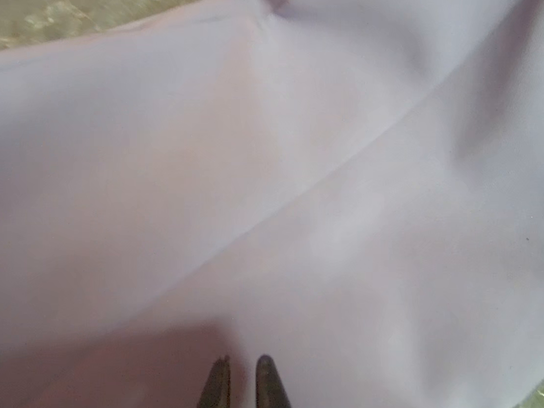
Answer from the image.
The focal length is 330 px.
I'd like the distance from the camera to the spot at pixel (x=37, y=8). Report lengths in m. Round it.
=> about 0.17 m
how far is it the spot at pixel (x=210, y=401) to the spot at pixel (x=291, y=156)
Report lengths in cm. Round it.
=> about 9 cm
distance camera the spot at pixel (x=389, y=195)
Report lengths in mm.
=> about 136 mm
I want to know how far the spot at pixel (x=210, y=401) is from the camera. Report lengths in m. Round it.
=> about 0.08 m
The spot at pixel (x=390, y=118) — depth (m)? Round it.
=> about 0.14 m
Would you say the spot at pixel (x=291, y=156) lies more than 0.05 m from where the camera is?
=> yes
